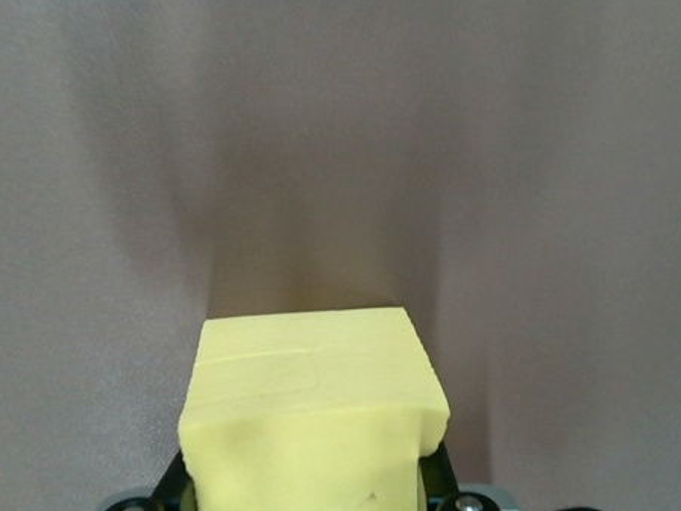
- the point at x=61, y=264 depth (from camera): 166mm.
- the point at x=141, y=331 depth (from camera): 175mm.
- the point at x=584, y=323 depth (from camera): 196mm.
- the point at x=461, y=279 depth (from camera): 184mm.
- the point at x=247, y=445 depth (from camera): 125mm.
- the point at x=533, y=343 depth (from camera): 196mm.
